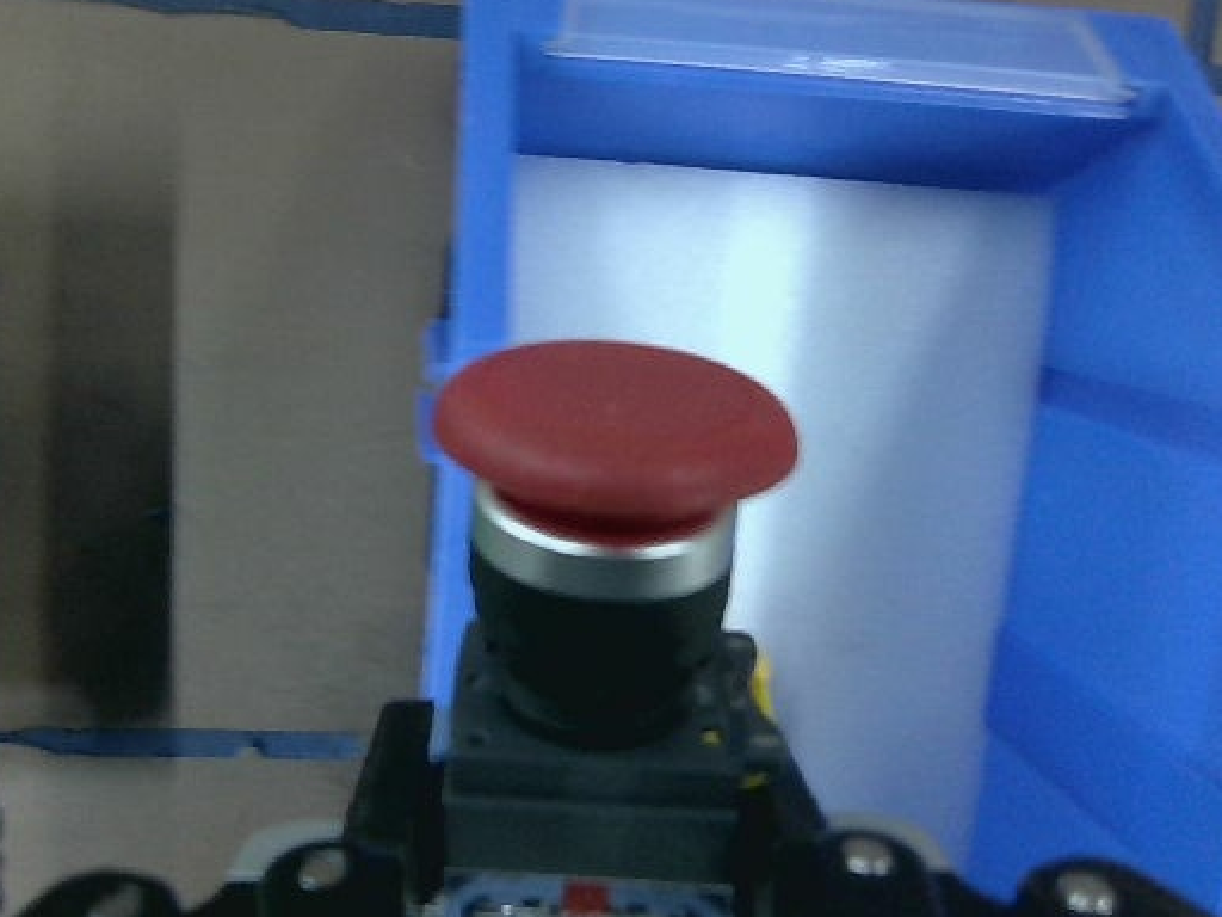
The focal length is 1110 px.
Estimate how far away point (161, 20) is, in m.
0.340
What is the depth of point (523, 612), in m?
0.133
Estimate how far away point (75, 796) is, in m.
0.371
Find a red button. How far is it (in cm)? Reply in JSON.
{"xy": [607, 438], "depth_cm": 13.1}
